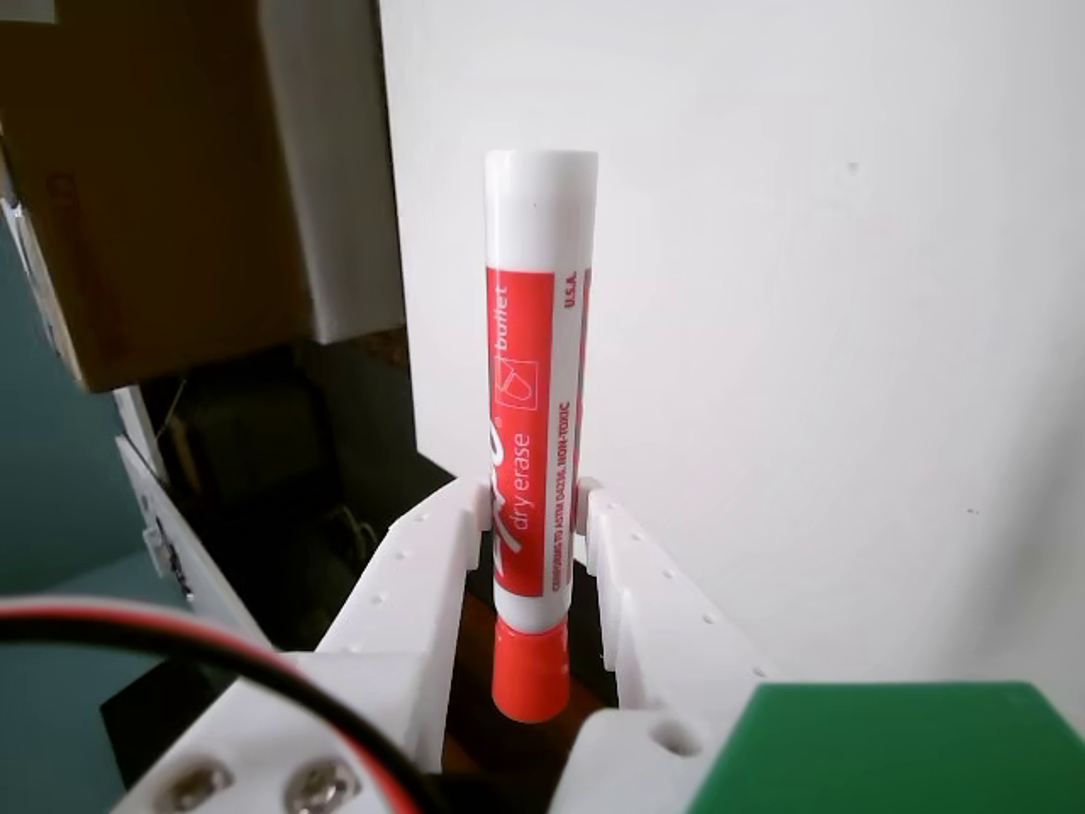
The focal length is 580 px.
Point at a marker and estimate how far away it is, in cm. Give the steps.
Position in the image: (541, 440)
Opposite edges: (490, 437), (578, 437)
Size in the image = 578 - 490 = 88 px
True size ≈ 2.1 cm
Distance from the camera = focal length · true size / size in the image = 580 · 2.1 / 88 = 13.8 cm
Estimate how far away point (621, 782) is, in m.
0.061
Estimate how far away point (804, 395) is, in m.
0.265
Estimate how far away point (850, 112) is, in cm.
21.7
